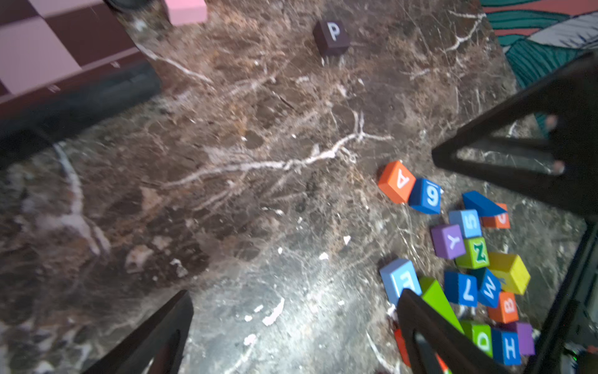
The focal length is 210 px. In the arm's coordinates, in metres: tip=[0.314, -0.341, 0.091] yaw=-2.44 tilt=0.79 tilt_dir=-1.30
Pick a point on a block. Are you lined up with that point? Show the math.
Block: at (397, 179)
Going straight down, the gripper lands at: (256, 274)
Error right in the image ~ 0.135 m
Error up in the image ~ 0.077 m
Image right, in the arm's axes = (cos(yaw), sin(yaw)) = (cos(-2.44), sin(-2.44)) = (-0.764, -0.645)
Image up, in the arm's axes = (-sin(yaw), cos(yaw)) = (0.645, -0.764)
Move = error right * image right + error up * image up = 0.135 * (-0.764, -0.645) + 0.077 * (0.645, -0.764) = (-0.053, -0.146) m
Target = tip + move = (0.314, -0.341) + (-0.053, -0.146) = (0.261, -0.487) m
Length of the move = sqrt((-0.053)**2 + (-0.146)**2) = 0.155 m
Lined up (within 0.02 m)? 0.155 >= 0.02, so no
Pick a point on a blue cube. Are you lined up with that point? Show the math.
Blue cube: at (399, 278)
Going straight down, the gripper lands at: (256, 274)
Error right in the image ~ 0.128 m
Error up in the image ~ -0.009 m
Image right, in the arm's axes = (cos(yaw), sin(yaw)) = (cos(-2.44), sin(-2.44)) = (-0.764, -0.645)
Image up, in the arm's axes = (-sin(yaw), cos(yaw)) = (0.645, -0.764)
Move = error right * image right + error up * image up = 0.128 * (-0.764, -0.645) + (-0.009) * (0.645, -0.764) = (-0.104, -0.076) m
Target = tip + move = (0.314, -0.341) + (-0.104, -0.076) = (0.210, -0.417) m
Length of the move = sqrt((-0.104)**2 + (-0.076)**2) = 0.129 m
Lined up (within 0.02 m)? 0.129 >= 0.02, so no
